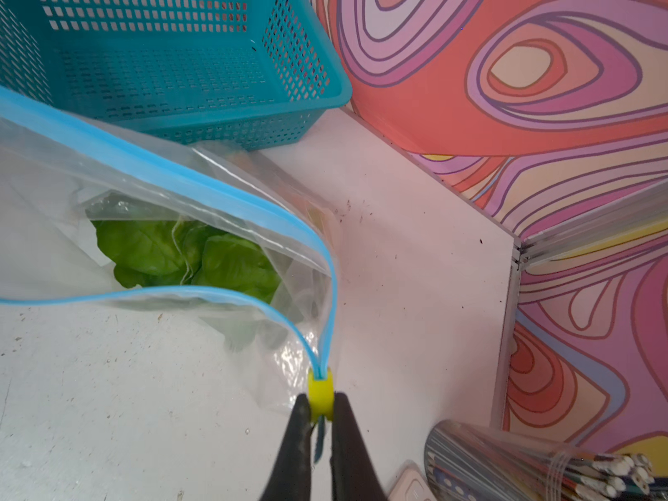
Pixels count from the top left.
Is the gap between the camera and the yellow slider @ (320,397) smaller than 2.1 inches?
Nope

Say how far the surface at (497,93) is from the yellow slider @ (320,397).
Roughly 19.2 inches in a straight line.

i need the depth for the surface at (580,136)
About 16.7 inches.

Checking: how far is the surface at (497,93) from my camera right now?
16.8 inches from the camera.

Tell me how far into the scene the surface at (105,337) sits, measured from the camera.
The surface at (105,337) sits about 10.3 inches away.

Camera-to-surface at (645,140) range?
About 15.6 inches.

